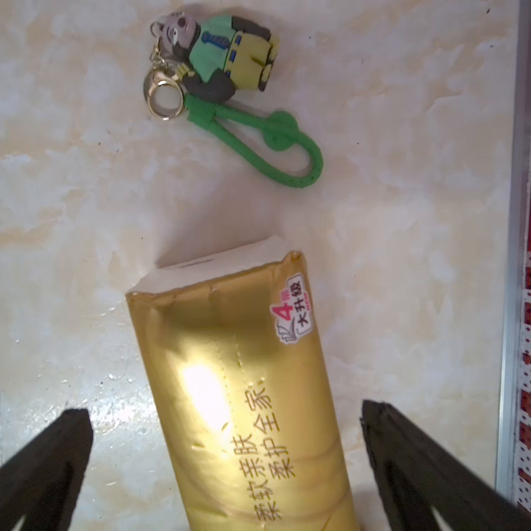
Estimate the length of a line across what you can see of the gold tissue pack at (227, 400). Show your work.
Real size ≈ 7.9 cm
Edge pixels: (158, 415), (328, 380)
Size in pixels = √((328 − 158)² + (415 − 380)²) = 174 px
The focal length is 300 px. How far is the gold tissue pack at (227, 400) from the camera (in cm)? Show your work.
Depth = focal length × real size ÷ size in pixels = 300 × 7.9 ÷ 174 = 13.6 cm
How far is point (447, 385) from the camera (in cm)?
22.2
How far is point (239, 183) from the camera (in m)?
0.194
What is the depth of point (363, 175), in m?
0.201
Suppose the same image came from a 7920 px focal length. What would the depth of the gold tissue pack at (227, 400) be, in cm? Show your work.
Depth = focal length × real size ÷ size in pixels = 7920 × 7.9 ÷ 174 = 359.6 cm
